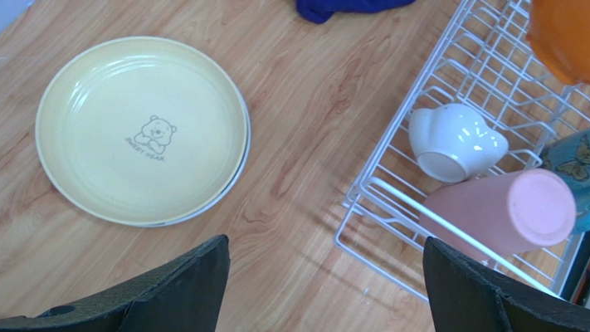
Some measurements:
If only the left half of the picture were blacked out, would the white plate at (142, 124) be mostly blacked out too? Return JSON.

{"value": "yes"}

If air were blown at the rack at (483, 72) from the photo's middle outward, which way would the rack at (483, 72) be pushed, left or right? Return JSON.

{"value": "right"}

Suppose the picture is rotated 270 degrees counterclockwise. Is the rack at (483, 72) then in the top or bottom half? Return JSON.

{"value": "bottom"}

